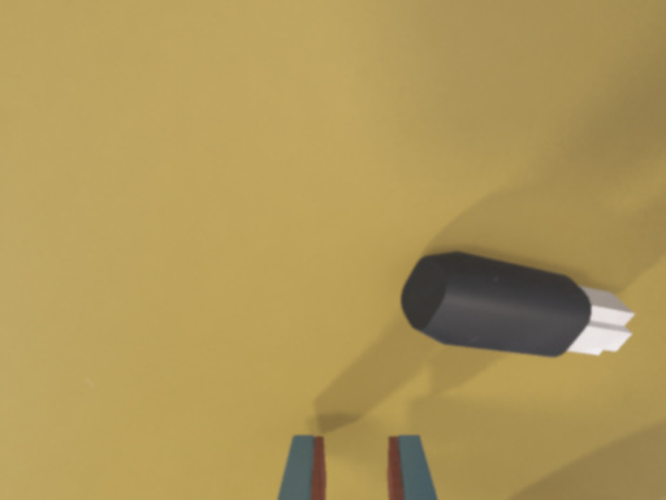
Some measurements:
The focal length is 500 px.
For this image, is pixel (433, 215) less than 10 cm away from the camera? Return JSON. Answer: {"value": true}
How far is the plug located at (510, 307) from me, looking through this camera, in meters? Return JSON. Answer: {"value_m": 0.083}
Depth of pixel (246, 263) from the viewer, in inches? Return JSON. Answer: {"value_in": 3.1}
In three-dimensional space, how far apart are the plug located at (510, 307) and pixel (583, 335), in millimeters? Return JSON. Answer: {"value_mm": 23}
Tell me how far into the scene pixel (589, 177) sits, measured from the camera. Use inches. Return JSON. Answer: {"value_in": 3.5}
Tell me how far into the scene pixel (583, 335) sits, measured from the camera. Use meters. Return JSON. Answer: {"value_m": 0.095}
